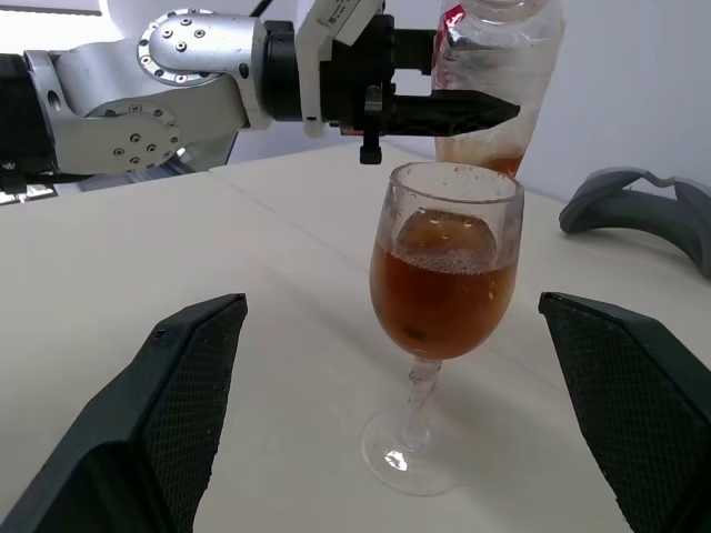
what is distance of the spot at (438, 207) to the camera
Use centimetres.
That's 18.2 centimetres.
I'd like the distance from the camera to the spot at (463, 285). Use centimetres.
It's roughly 18.6 centimetres from the lens.
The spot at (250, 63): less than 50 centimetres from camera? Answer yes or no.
yes
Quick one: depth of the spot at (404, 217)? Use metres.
About 0.191 metres from the camera.
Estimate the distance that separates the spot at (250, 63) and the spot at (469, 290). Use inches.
My estimate is 6.3 inches.
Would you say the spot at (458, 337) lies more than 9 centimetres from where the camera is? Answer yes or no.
yes
